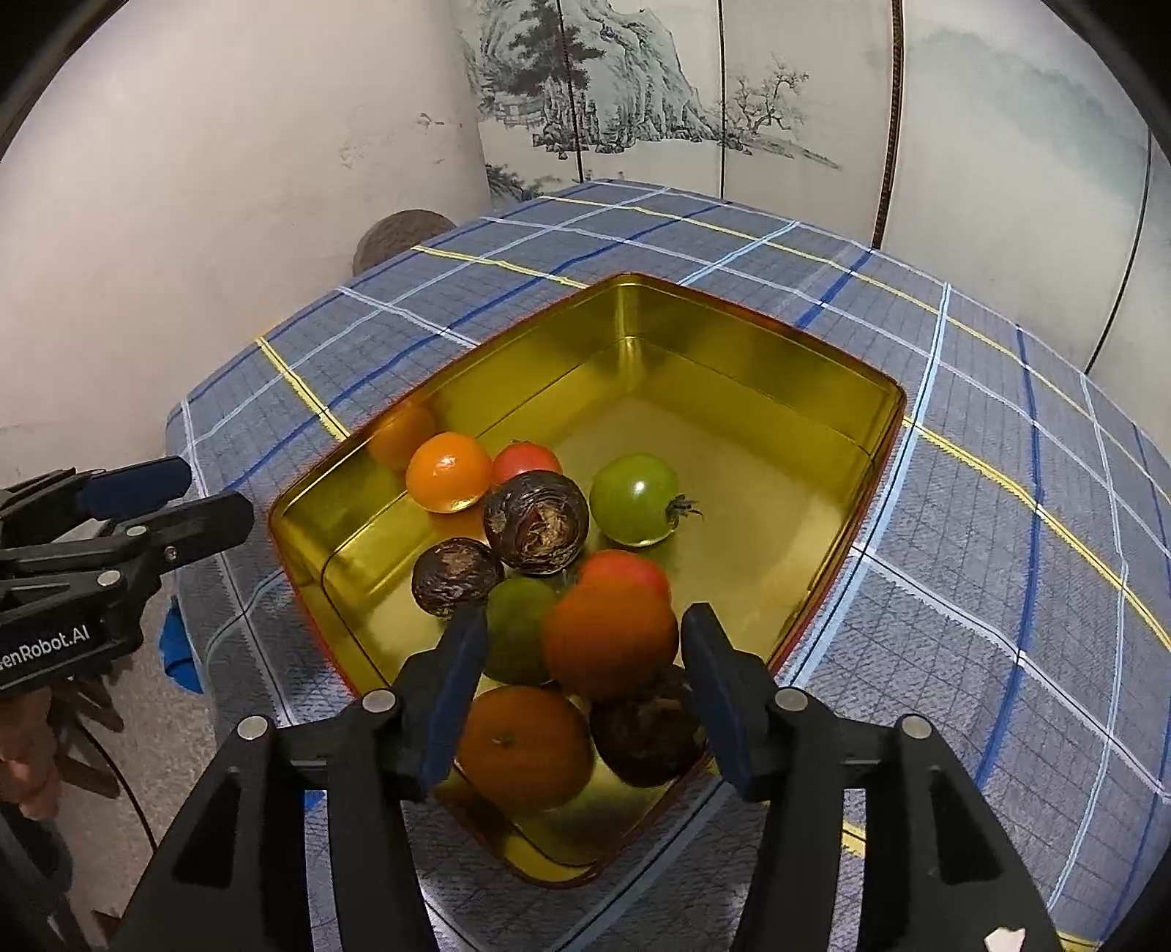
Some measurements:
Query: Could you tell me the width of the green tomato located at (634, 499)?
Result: 0.036 m
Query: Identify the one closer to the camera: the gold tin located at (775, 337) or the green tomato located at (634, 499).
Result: the green tomato
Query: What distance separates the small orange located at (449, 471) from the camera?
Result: 0.182 m
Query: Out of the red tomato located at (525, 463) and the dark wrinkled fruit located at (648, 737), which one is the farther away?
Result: the red tomato
